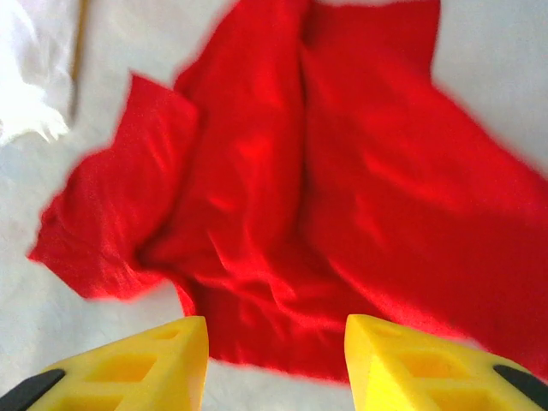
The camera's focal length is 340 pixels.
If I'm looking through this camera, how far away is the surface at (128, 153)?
I'd estimate 33.8cm.
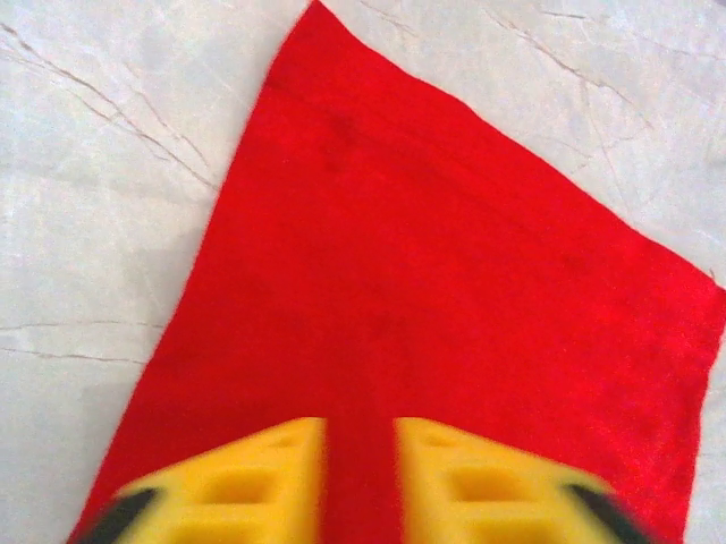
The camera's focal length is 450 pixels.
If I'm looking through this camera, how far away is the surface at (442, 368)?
I'd estimate 11.9cm.
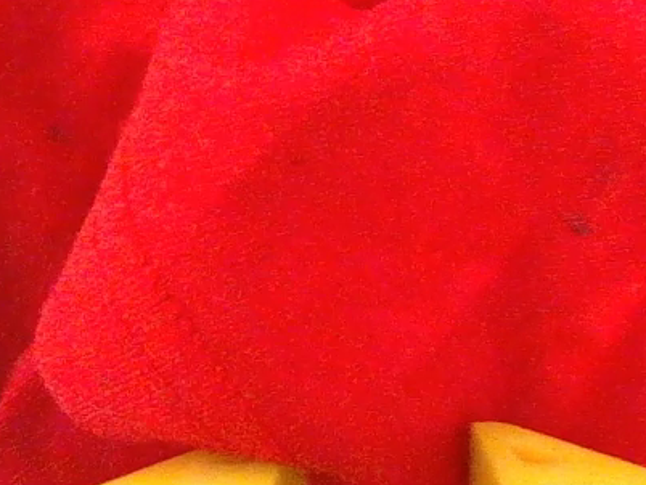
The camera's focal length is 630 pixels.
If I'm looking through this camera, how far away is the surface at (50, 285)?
I'd estimate 9.8cm.
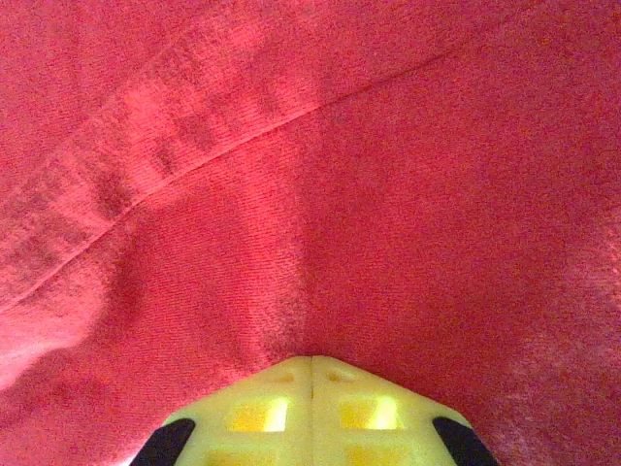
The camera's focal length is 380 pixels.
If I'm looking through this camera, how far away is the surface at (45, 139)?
I'd estimate 9.7cm.
